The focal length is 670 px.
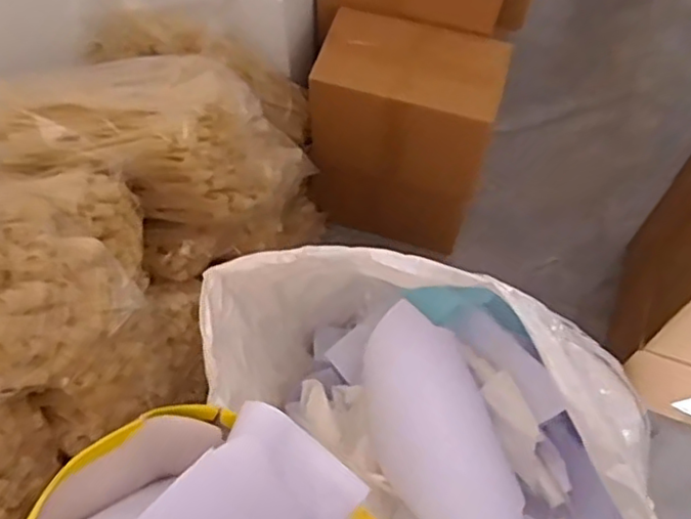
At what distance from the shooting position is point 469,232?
1425 millimetres

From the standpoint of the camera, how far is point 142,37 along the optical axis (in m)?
1.111

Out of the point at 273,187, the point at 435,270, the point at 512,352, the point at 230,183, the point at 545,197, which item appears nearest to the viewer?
the point at 435,270

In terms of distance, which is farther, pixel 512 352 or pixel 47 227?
pixel 47 227

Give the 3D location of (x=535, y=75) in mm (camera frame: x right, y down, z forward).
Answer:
(486, -471, 1715)

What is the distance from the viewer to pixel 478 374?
2.112ft

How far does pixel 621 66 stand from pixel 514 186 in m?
0.392

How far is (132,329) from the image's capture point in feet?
2.831

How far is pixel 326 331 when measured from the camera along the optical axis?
84.3 cm

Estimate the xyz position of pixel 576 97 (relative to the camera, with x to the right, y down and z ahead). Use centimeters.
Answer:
(58.4, -40.8, 169.3)

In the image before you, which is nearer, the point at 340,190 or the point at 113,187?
the point at 113,187

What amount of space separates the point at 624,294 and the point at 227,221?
87.3 cm

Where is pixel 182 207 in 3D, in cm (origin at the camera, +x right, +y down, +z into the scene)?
(-21.9, -7.0, 90.5)

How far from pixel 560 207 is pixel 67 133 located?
1.288 m

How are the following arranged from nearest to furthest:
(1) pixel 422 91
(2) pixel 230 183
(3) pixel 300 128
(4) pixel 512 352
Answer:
(4) pixel 512 352 < (2) pixel 230 183 < (1) pixel 422 91 < (3) pixel 300 128

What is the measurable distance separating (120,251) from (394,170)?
63.1 cm

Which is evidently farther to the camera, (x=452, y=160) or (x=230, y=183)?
(x=452, y=160)

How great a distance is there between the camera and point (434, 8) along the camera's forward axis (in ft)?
4.189

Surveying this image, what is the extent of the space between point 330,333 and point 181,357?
28.1cm

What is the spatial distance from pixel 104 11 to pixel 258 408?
33.14 inches

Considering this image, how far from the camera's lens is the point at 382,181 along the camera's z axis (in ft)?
4.393

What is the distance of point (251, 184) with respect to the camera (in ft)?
3.019

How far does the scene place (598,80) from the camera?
1677 millimetres
